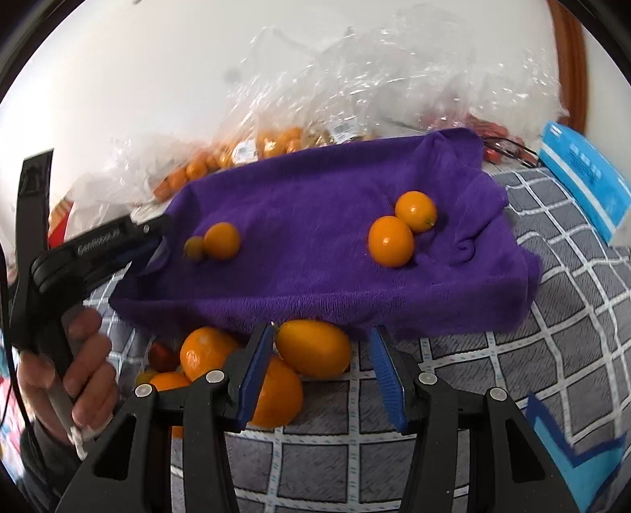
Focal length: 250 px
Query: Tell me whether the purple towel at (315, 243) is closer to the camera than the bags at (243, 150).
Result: yep
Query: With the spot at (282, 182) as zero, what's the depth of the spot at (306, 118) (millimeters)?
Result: about 57 mm
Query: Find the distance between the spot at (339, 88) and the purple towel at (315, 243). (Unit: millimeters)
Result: about 238 mm
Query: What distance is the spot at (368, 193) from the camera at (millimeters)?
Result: about 230 mm
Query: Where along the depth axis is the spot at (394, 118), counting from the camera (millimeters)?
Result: about 275 mm
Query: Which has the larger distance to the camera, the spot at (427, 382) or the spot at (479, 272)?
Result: the spot at (479, 272)
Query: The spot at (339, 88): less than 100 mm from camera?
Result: nope
